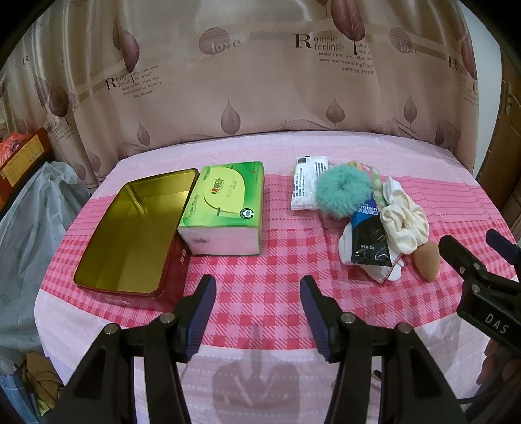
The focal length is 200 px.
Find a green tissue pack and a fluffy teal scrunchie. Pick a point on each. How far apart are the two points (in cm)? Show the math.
Green tissue pack: at (221, 219), depth ≈ 21.7 cm
Fluffy teal scrunchie: at (342, 189), depth ≈ 23.1 cm
Offset across the image ≈ 15.1 cm
Depth offset = 23.1 - 21.7 = 1.4 cm
Total distance = sqrt(offset across the image^2 + depth offset^2) = sqrt(15.1^2 + 1.4^2) = 15.2 cm
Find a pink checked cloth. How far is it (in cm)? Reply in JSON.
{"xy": [257, 289], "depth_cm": 22.2}
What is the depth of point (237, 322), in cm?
19.7
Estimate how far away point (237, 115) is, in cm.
46.6
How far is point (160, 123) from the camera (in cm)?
47.9
